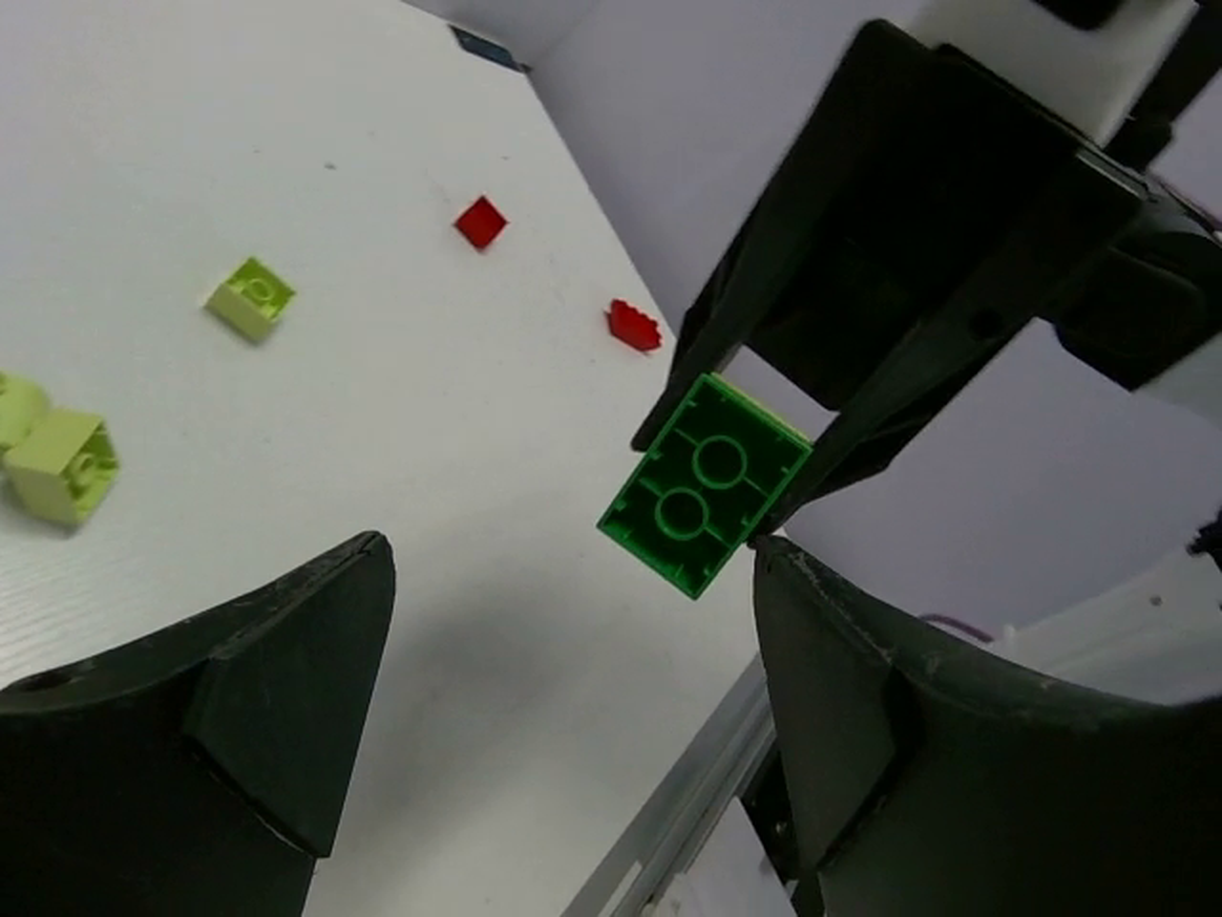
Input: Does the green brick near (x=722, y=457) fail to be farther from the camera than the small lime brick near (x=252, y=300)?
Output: Yes.
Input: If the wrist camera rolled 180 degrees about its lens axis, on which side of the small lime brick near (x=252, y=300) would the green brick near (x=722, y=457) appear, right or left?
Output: Left.
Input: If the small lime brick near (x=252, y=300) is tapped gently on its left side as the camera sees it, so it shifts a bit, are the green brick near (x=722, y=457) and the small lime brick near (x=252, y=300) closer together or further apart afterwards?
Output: Closer together.
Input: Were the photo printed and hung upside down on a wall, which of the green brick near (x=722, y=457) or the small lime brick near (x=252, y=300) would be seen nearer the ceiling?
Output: The green brick.
